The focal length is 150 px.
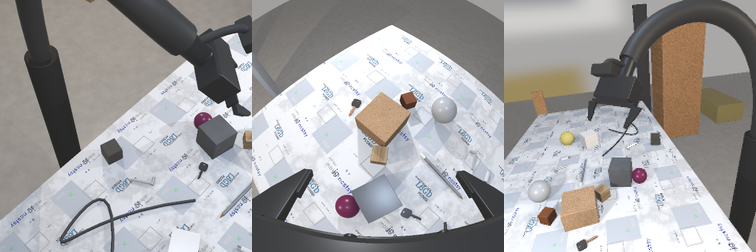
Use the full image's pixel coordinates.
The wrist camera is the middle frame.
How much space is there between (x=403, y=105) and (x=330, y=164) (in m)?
0.195

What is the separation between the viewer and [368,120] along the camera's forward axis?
0.276 metres

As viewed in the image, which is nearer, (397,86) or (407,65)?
(397,86)

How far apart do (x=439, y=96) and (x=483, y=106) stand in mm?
136

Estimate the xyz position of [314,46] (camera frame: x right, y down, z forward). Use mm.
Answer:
(-807, -1007, 1662)

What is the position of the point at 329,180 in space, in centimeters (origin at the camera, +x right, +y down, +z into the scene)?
(-9.2, 10.8, 27.8)

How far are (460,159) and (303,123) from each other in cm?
35.6

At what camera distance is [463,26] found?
196.1 centimetres

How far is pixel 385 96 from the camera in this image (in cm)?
29.6

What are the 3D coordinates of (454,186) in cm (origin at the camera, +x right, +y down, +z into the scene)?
(15.6, 12.4, 27.4)

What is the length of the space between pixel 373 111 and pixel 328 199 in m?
0.190

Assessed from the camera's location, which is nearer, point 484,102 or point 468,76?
point 484,102

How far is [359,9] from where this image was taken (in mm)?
2061

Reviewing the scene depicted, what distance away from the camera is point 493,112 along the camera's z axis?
1.116 feet

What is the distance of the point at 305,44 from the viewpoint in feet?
5.519

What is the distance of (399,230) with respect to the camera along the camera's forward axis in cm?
24.2

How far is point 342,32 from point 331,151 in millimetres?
2003

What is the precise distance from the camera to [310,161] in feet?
0.954

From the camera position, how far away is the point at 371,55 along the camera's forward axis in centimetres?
40.8

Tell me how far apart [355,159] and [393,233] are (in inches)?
6.55
